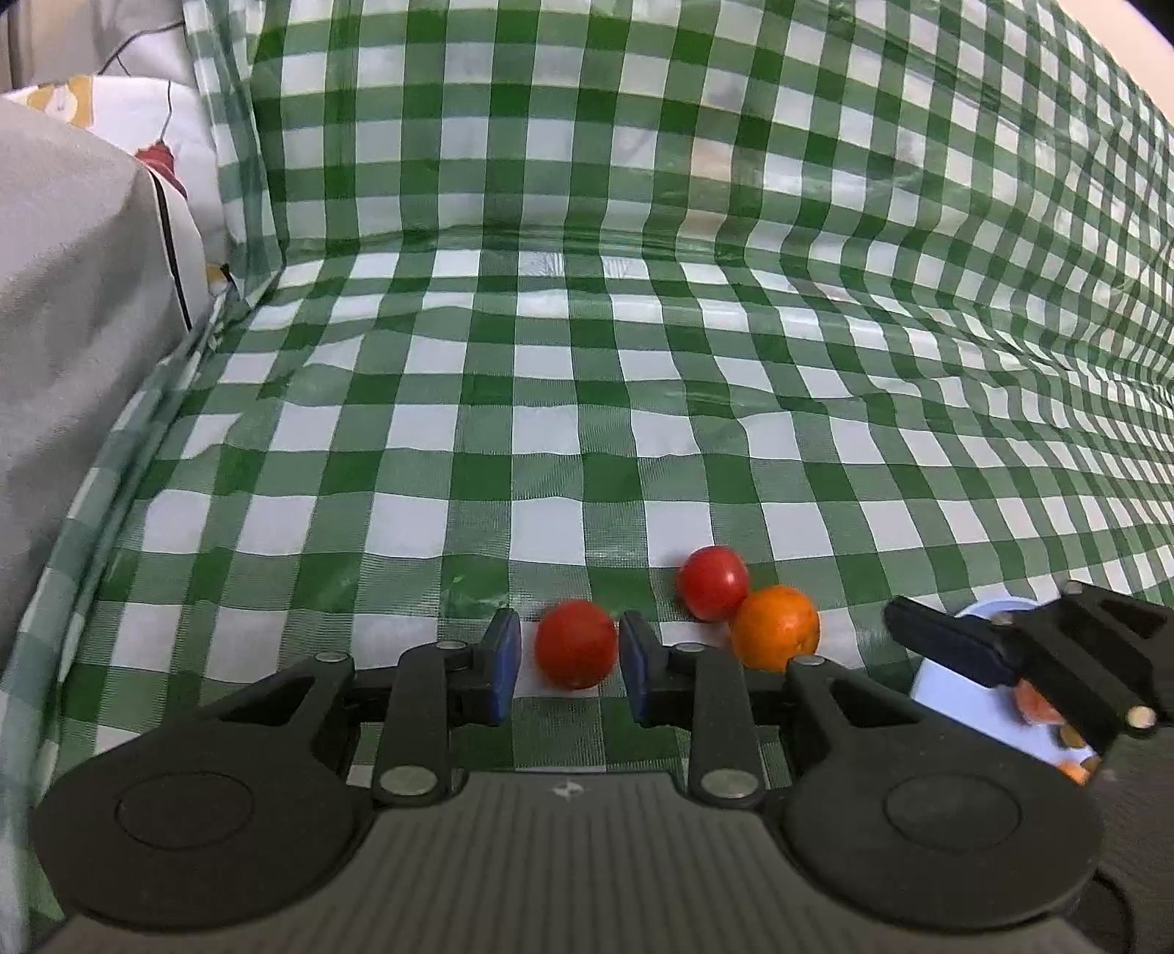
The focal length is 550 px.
The red tomato at pixel (711,581): how wide? Measure in m. Roughly is fine. Answer: 0.03 metres
How far are the green-and-white checked cloth at pixel (601,289) and the red tomato at pixel (711,581) from each other? Measure in m. Roughly is fine. Answer: 0.23 metres
Ranking the plate at pixel (988,710) and the green-and-white checked cloth at pixel (601,289) by distance from the camera, which comes out farther? Answer: the green-and-white checked cloth
